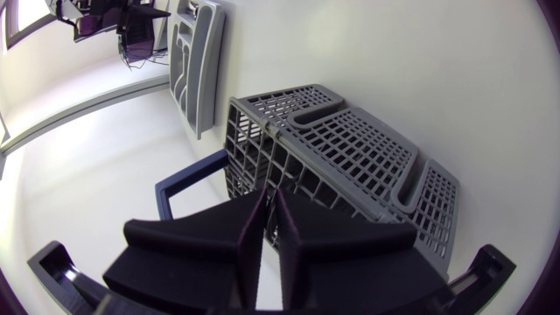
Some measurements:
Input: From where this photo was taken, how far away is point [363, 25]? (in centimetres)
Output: 16.3
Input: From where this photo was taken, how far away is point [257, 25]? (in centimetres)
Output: 28.2
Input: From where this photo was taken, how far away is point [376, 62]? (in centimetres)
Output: 17.0
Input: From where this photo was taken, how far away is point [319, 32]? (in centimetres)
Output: 20.7
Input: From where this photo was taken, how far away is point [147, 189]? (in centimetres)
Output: 69.3
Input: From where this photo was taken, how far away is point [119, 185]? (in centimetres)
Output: 65.7
